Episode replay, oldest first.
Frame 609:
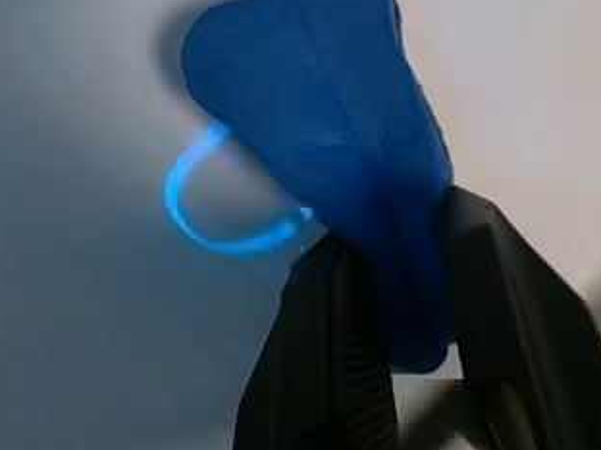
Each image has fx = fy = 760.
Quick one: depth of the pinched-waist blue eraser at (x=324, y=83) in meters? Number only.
0.131

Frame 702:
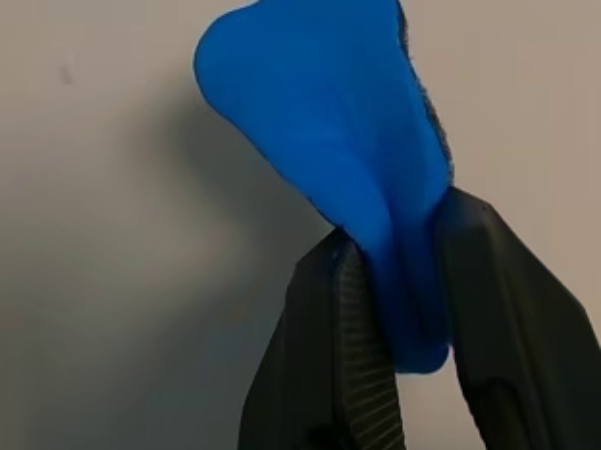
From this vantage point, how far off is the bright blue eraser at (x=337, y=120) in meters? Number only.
0.123

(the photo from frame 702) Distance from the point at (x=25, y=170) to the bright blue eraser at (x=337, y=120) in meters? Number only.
0.084

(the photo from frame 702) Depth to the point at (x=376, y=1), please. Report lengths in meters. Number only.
0.121

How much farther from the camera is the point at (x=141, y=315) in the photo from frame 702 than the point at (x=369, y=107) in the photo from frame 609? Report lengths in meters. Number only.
0.040

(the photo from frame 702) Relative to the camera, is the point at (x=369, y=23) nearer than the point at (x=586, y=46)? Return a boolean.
True

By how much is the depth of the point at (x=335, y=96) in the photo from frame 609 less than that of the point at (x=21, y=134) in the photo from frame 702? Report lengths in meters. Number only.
0.045

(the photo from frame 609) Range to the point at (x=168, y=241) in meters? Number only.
0.166

